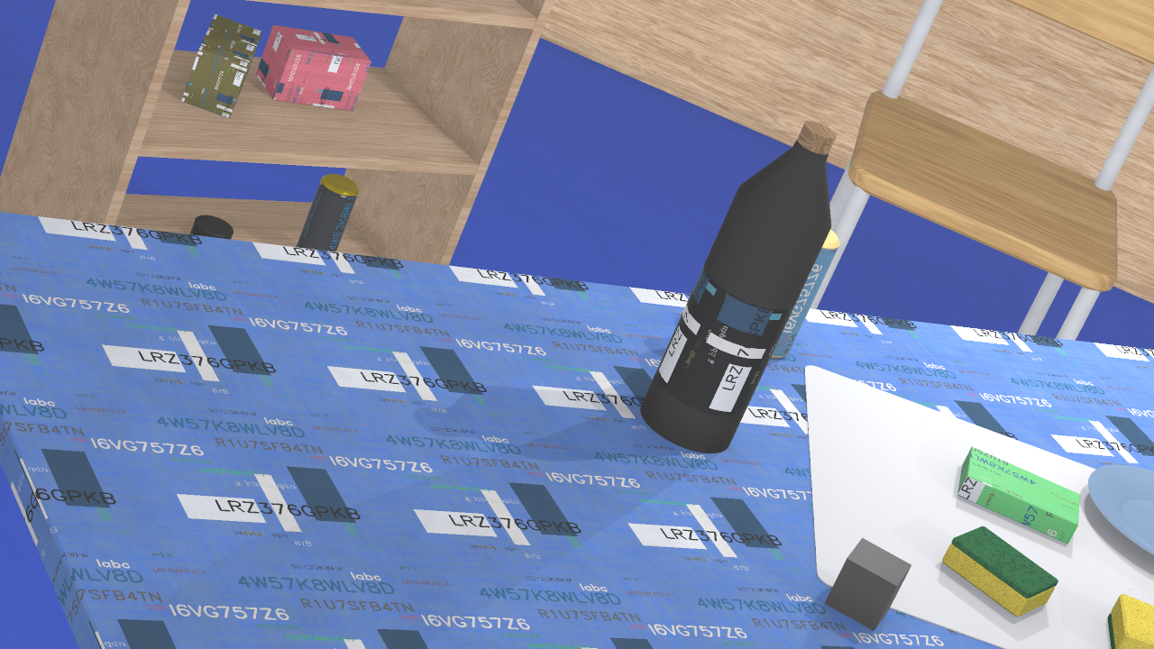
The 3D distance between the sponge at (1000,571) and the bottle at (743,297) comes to 0.3 m.
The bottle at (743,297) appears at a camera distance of 2.4 m.
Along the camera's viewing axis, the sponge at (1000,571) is 2.4 m out.
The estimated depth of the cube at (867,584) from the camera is 2.3 m.
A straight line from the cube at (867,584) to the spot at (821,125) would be 0.4 m long.
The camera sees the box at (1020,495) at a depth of 2.6 m.
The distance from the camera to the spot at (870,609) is 2.3 m.
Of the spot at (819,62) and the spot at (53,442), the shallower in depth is the spot at (53,442).
